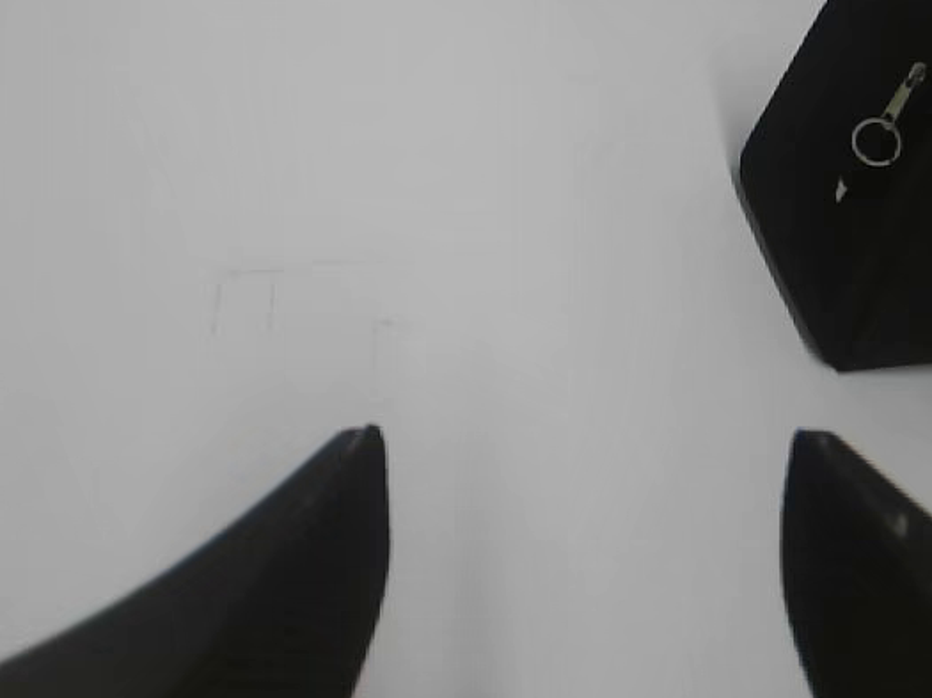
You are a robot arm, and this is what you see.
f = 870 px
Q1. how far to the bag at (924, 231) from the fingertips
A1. 0.28 m

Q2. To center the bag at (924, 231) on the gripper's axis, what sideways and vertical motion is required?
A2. 0.14 m to the right; 0.04 m down

